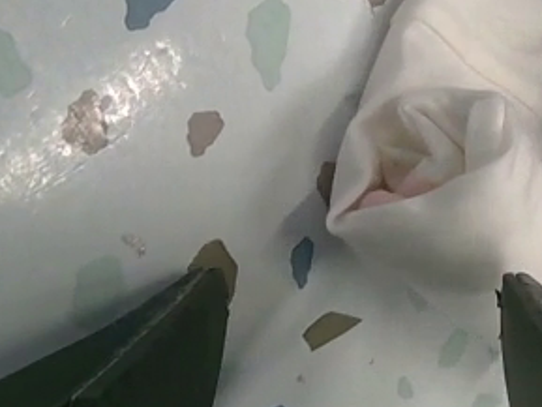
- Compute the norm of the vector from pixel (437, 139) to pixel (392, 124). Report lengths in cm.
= 1.2
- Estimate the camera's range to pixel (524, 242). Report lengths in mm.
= 156
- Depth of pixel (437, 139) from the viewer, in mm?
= 161
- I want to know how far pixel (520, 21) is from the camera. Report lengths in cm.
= 19.0
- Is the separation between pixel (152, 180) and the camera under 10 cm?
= nope
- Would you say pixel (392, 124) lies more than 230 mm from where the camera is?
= nope
